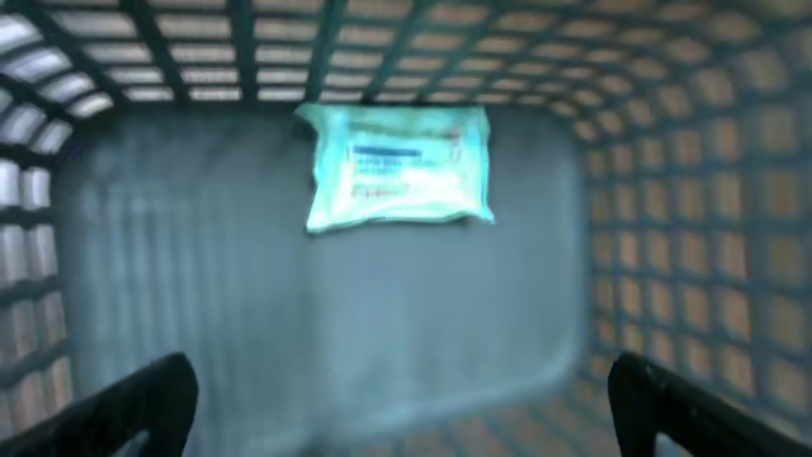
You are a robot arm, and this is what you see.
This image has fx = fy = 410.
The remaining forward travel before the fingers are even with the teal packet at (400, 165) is 19cm.
